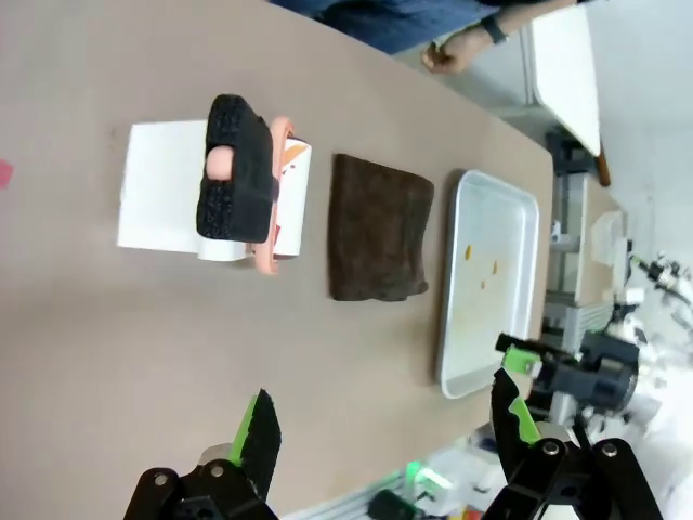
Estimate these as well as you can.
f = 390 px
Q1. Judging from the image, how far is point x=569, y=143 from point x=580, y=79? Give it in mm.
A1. That's roughly 2496 mm.

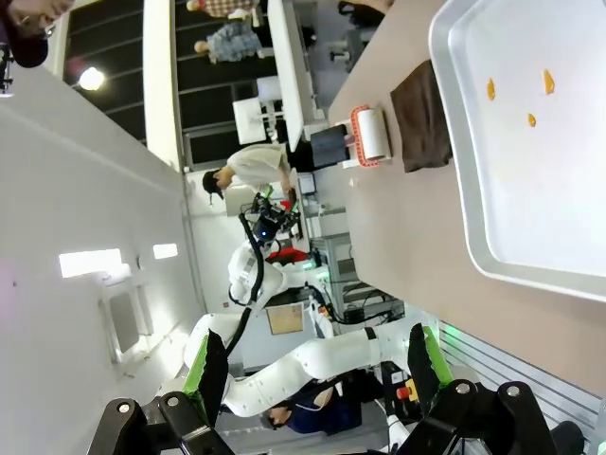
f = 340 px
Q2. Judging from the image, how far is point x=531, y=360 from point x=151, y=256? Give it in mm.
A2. That's roughly 4158 mm.

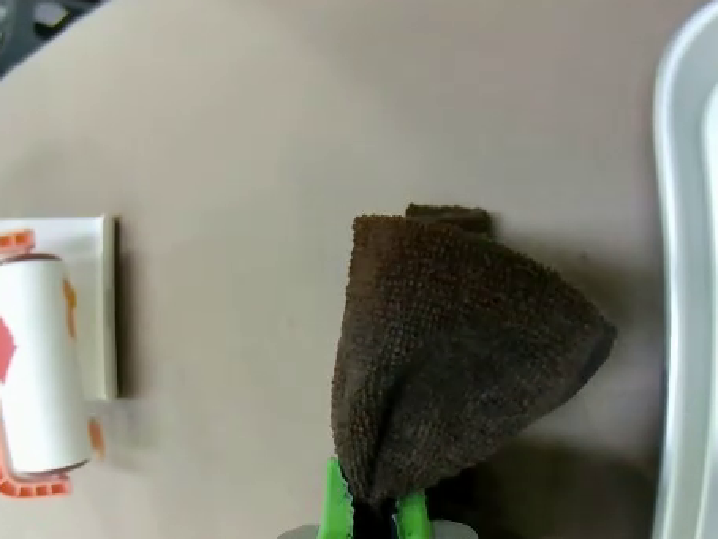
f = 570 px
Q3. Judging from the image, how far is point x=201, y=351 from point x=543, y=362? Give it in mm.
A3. That's roughly 197 mm.

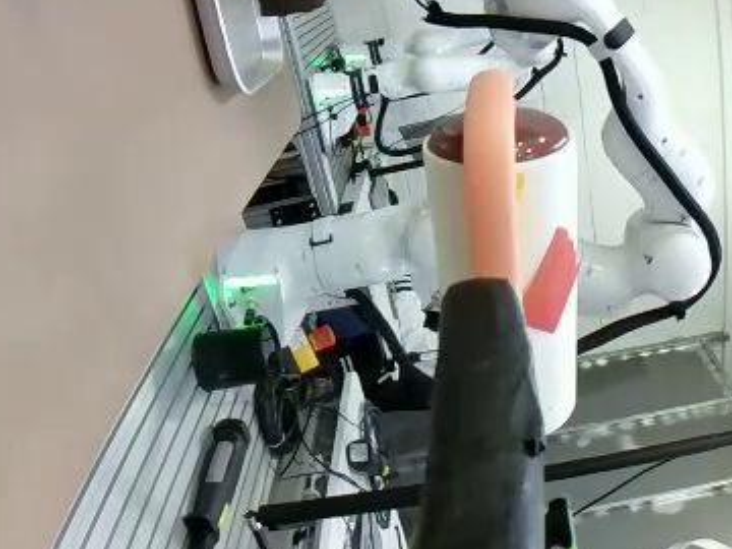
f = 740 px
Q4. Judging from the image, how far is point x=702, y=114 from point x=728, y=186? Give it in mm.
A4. That's roughly 503 mm.

